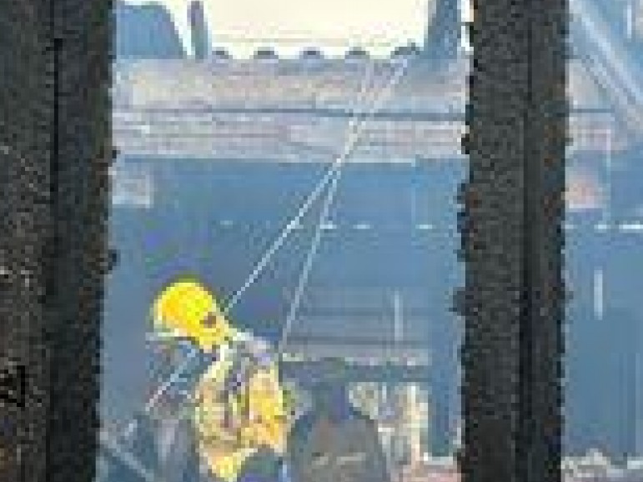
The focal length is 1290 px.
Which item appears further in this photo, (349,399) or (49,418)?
(349,399)

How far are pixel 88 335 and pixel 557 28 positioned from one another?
2.36 ft

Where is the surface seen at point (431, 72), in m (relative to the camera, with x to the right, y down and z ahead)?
(1.54, -2.35, 18.01)

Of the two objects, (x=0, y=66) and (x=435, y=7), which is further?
(x=435, y=7)

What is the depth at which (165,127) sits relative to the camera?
18324mm

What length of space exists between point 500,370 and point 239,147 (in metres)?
16.8

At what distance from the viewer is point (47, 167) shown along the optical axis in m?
1.67

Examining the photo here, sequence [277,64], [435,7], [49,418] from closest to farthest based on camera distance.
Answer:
[49,418], [435,7], [277,64]

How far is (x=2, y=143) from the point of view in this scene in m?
1.71

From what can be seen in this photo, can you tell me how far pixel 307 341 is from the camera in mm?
18581

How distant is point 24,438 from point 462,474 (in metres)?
0.56

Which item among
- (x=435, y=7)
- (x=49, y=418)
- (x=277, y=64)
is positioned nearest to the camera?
(x=49, y=418)

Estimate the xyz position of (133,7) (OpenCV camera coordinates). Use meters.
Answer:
(-2.83, -3.52, 19.56)

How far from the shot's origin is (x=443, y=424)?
57.6ft

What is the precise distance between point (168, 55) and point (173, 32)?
0.55m

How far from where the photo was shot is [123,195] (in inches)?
725

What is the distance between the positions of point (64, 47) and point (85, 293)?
0.32 meters

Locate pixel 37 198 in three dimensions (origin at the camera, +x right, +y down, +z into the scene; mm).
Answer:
(-366, -54, 1679)

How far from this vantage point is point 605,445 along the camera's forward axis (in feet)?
58.4

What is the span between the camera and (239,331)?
18.4 metres

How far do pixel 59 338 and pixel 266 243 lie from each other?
56.3ft

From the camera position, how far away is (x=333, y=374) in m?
17.3

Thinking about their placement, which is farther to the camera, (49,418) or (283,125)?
(283,125)
